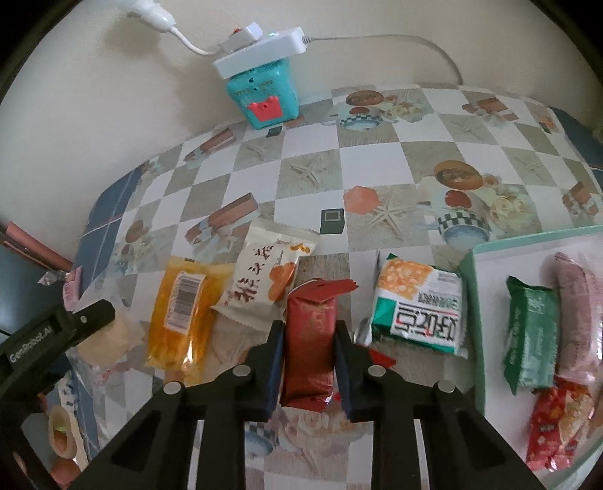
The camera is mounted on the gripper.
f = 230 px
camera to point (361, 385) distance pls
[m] 0.070
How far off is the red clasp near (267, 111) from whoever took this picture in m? 0.248
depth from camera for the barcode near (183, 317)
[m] 0.157
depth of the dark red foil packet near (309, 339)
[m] 0.102
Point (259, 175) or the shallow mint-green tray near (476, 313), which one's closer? shallow mint-green tray near (476, 313)
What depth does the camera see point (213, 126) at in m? 0.324
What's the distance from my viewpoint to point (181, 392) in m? 0.061
